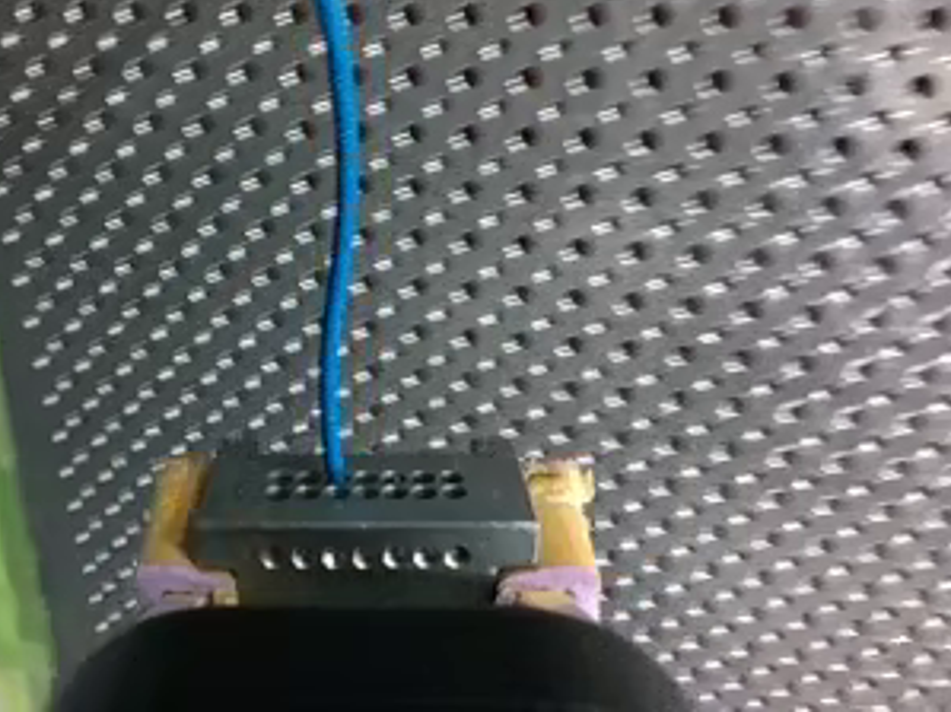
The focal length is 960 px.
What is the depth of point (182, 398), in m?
0.421
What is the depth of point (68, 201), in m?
0.386
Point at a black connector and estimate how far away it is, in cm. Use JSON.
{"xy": [364, 532], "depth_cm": 11.1}
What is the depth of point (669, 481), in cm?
38.6
